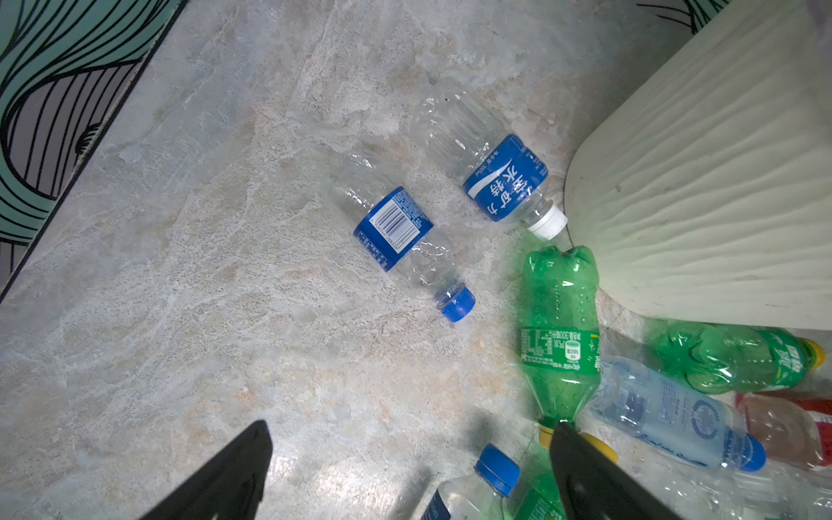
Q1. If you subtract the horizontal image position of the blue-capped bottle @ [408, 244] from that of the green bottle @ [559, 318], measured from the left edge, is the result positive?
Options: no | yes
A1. yes

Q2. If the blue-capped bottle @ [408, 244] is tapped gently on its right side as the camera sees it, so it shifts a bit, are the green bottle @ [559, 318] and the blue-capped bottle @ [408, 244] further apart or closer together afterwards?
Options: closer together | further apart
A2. further apart

